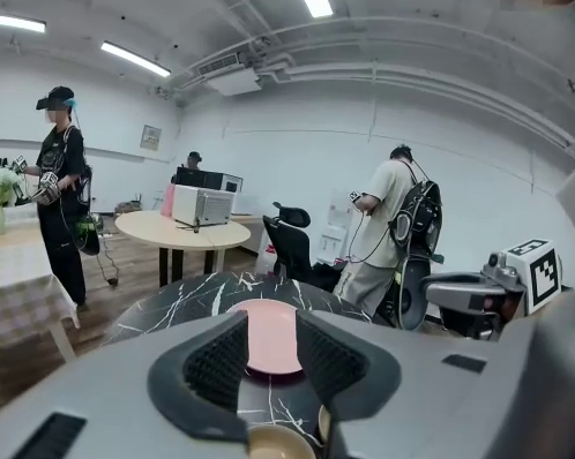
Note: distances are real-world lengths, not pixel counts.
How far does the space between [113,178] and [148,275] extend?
2.947m

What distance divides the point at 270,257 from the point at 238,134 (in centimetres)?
237.1

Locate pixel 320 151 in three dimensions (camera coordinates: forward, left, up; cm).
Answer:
(228.8, -46.7, 107.5)

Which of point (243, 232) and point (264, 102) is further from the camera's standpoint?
point (264, 102)

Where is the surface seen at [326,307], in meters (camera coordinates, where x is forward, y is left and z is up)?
(0.604, -0.144, -0.284)

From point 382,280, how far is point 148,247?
112.27 inches

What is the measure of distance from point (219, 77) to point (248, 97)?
2.237 ft

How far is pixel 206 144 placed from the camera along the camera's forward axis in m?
3.163

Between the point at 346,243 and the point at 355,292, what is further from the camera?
the point at 346,243

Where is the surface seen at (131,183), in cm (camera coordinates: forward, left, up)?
(299.9, 353.6, 105.6)

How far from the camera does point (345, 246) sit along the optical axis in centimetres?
210.0

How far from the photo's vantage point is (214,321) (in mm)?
82

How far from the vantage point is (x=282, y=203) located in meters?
2.530

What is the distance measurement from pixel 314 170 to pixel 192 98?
148.38 inches

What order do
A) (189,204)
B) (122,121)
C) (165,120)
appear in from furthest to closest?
1. (165,120)
2. (122,121)
3. (189,204)

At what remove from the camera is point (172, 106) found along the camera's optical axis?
3.191 metres

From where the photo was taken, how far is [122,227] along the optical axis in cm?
73.7

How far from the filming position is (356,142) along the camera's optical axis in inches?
82.86

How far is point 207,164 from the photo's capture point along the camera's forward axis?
3152mm

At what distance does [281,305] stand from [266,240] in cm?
201.5

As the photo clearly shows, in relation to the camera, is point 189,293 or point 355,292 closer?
point 189,293

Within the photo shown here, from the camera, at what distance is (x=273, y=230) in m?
1.316

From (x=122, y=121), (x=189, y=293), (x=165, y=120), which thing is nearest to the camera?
(x=189, y=293)
